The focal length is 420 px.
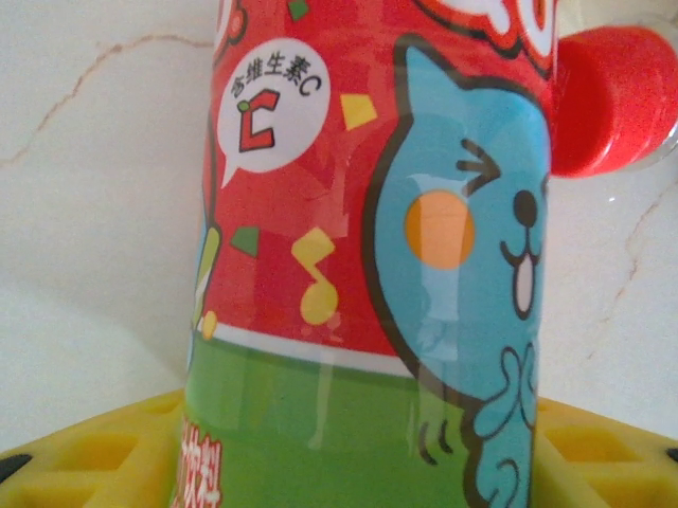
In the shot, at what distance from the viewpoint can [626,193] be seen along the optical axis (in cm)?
12.8

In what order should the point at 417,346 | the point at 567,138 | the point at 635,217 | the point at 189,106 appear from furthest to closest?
the point at 635,217 > the point at 189,106 > the point at 567,138 > the point at 417,346

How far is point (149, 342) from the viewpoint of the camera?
0.099 meters

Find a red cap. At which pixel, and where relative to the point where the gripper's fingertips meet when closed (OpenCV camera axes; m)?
[614,101], offset (0.050, -0.063, -0.016)

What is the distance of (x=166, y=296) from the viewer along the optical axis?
0.327 ft

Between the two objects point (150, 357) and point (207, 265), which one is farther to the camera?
point (150, 357)

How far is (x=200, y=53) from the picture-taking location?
0.340 ft

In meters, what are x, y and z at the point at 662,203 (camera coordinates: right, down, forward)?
(0.102, -0.016, 0.130)

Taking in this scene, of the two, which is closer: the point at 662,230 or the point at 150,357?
the point at 150,357

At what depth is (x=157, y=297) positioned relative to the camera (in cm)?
9.9

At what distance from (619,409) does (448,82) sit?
11.9 centimetres

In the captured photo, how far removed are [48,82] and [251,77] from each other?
67mm

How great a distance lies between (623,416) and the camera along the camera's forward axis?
12.4 centimetres

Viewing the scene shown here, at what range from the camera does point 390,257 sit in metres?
0.055

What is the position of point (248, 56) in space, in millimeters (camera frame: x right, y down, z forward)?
(-14, -29, 62)

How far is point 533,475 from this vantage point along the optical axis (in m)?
0.066

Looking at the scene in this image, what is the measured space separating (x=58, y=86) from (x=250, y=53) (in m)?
0.064

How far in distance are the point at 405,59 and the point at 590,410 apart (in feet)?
0.386

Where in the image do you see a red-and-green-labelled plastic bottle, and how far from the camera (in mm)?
(360, 266), 55 mm
